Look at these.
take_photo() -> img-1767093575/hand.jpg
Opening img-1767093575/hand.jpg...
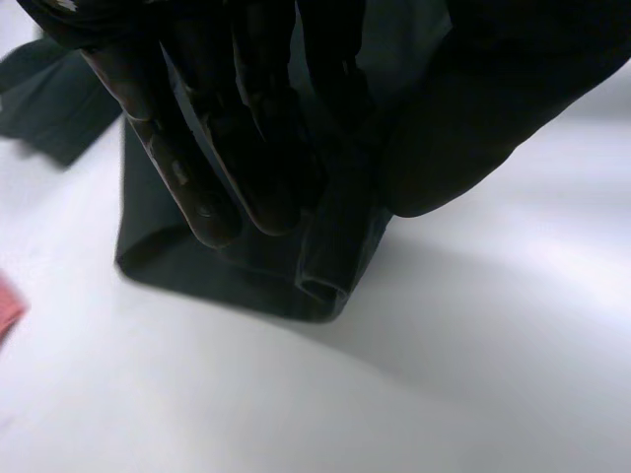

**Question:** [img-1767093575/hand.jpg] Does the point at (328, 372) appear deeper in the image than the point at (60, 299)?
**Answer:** No.

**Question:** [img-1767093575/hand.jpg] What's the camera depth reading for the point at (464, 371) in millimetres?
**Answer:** Roughly 178 millimeters.

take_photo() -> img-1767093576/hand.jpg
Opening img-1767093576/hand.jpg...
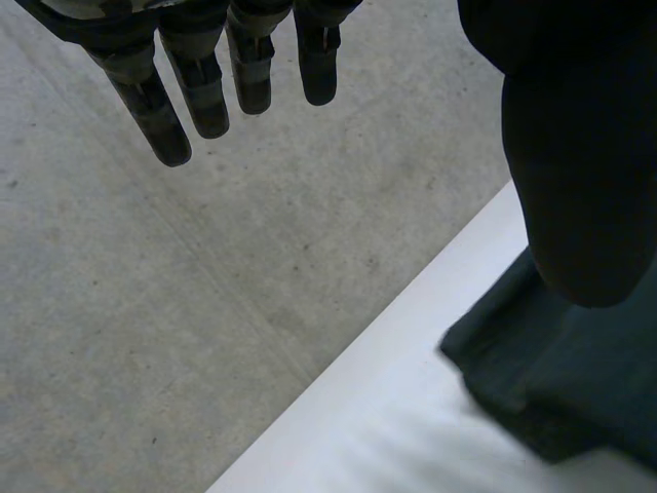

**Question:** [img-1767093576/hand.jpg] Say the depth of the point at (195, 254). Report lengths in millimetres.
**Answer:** Roughly 606 millimeters.

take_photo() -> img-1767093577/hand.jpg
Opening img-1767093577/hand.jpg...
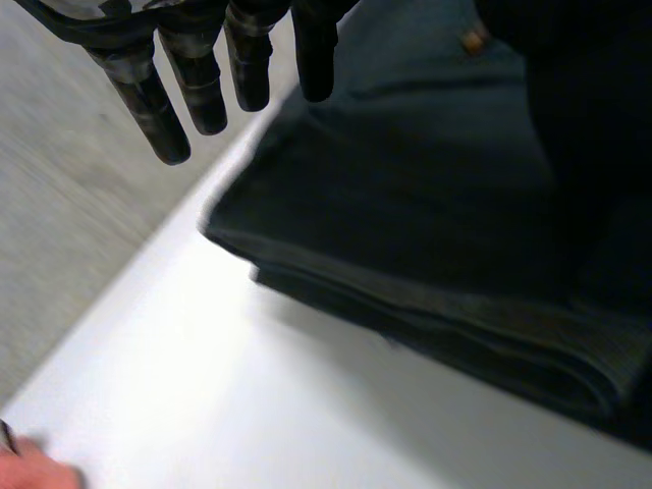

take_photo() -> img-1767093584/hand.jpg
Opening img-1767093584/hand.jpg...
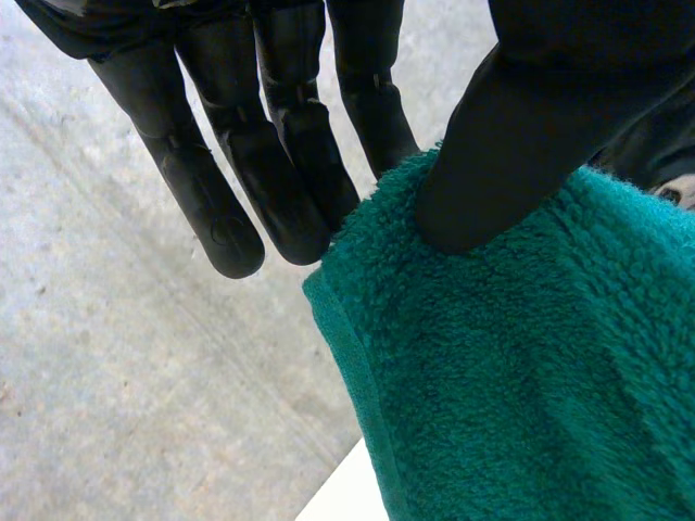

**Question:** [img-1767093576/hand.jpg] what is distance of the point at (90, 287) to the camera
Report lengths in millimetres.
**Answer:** Roughly 551 millimeters.

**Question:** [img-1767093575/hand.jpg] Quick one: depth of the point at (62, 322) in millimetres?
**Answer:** Roughly 264 millimeters.

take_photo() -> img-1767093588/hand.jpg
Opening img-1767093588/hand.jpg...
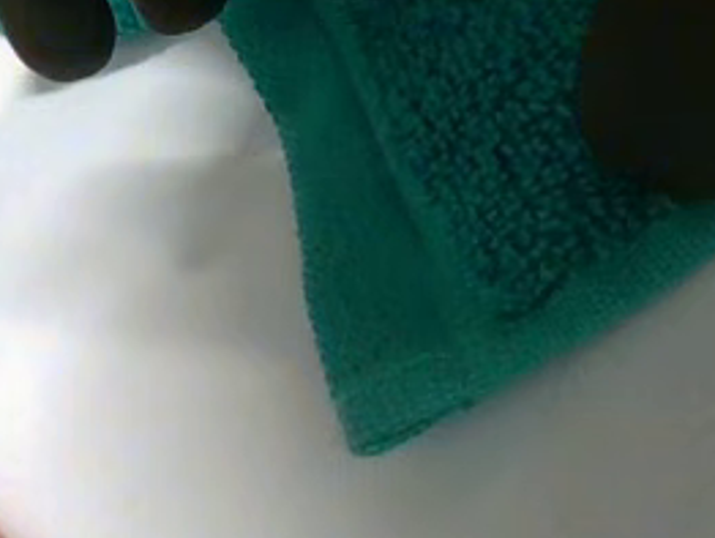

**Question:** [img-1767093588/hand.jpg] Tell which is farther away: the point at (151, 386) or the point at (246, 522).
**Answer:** The point at (151, 386).

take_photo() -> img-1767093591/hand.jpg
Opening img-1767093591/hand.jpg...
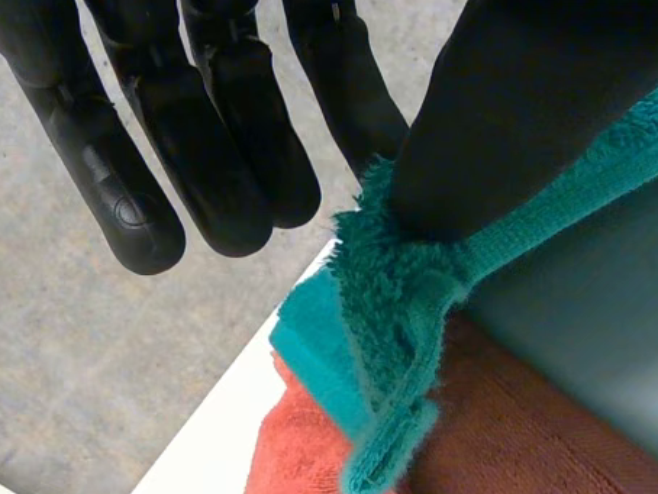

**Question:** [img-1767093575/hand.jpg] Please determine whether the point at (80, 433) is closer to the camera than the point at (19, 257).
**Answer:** Yes.

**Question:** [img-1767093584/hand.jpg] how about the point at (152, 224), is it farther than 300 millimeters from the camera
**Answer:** Yes.

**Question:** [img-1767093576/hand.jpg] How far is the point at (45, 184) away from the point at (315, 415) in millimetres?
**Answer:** Roughly 484 millimeters.

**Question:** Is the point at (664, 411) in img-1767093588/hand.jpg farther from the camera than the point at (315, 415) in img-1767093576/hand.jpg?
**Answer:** No.

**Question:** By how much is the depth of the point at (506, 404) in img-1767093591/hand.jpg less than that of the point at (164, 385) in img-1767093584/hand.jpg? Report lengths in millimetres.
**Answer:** 364 millimeters.

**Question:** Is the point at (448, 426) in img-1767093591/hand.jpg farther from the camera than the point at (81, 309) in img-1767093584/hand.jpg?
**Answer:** No.

